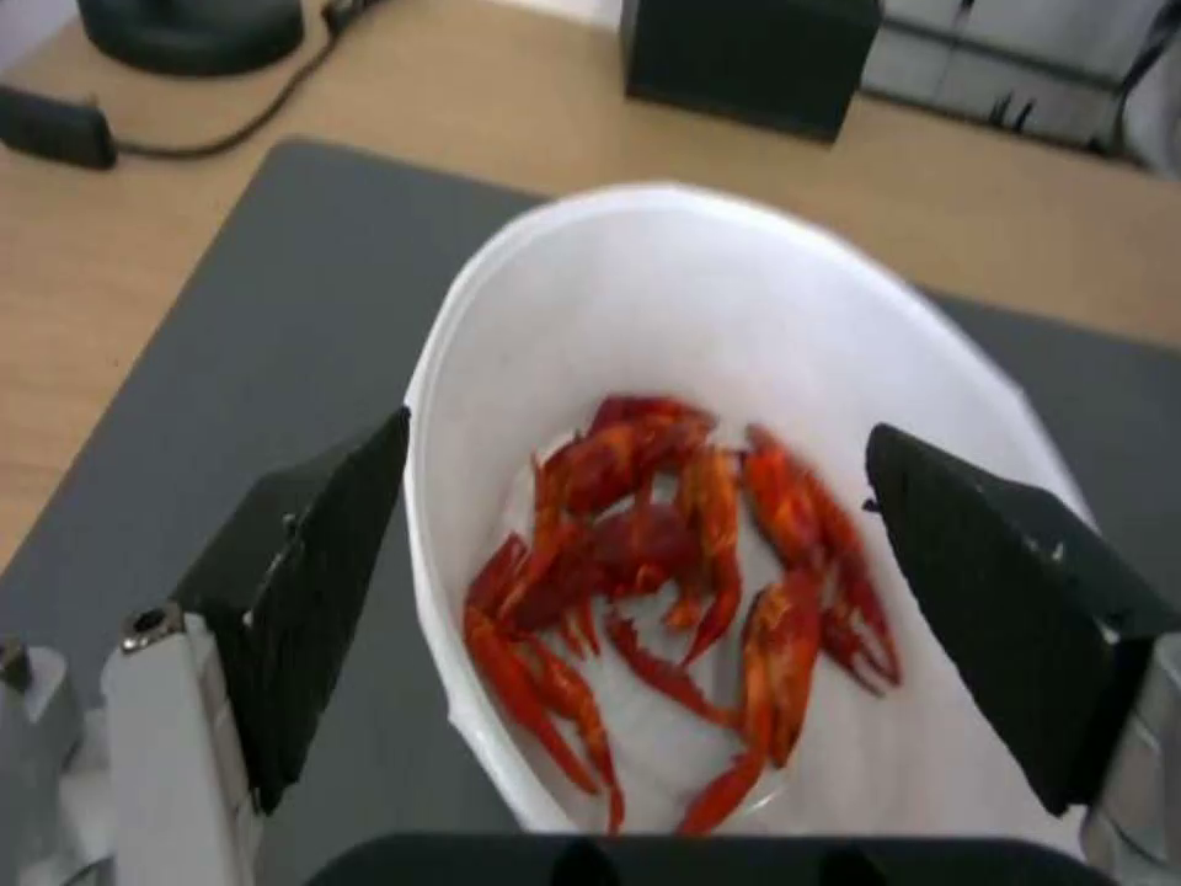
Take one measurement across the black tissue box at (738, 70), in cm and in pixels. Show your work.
Real span ≈ 20.5 cm
Edge pixels: (625, 70), (861, 70)
Apparent span = 861 - 625 = 236 px
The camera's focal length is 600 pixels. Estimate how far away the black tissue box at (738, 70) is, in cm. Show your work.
Distance = focal length × real span / apparent span = 600 × 20.5 / 236 = 52.1 cm
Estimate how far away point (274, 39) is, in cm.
46.3
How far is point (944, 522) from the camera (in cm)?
10.3
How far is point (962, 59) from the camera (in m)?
2.689
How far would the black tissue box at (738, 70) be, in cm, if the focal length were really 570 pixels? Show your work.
Distance = focal length × real span / apparent span = 570 × 20.5 / 236 = 49.5 cm
